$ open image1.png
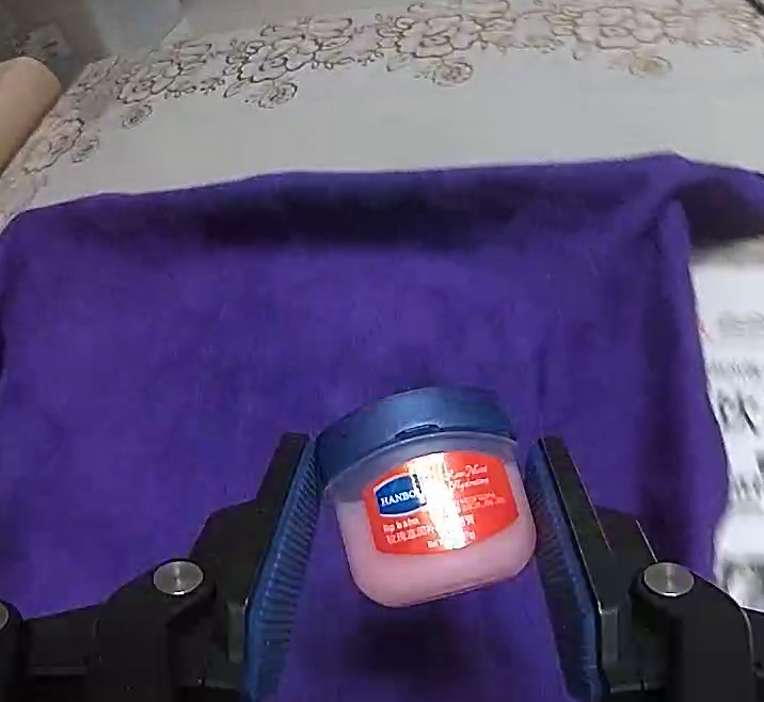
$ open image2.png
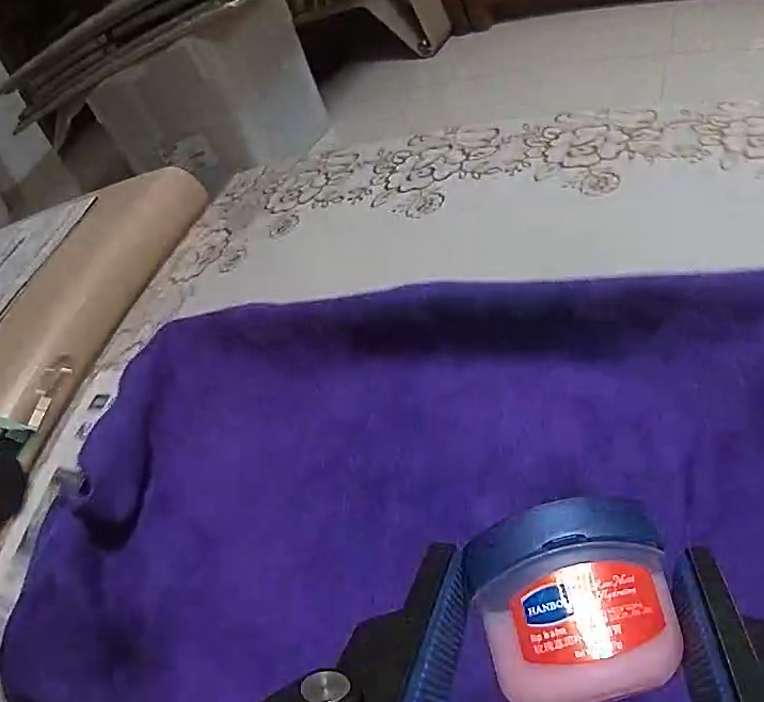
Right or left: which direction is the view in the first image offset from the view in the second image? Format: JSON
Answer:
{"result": "right"}
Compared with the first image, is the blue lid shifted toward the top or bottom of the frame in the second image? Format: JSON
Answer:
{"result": "bottom"}
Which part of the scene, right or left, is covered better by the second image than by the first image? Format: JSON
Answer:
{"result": "left"}
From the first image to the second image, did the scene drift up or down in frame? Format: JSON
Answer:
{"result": "down"}
